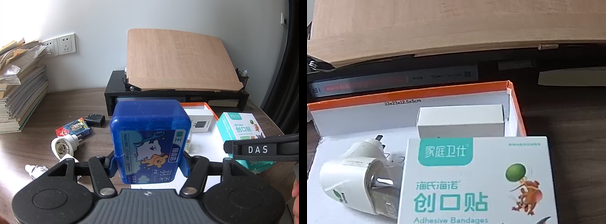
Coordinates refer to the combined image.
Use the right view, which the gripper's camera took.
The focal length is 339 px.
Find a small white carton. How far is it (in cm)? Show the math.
Position in the image: (460, 120)
Endpoints: (416, 122), (504, 120)
Apparent size = sqrt((504 - 416)^2 + (122 - 120)^2) = 88 px
Real size ≈ 7.6 cm
Distance = focal length * real size / apparent size = 339 * 7.6 / 88 = 29.3 cm
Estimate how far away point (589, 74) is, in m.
0.393
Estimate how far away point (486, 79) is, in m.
0.436
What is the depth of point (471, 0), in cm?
34.6
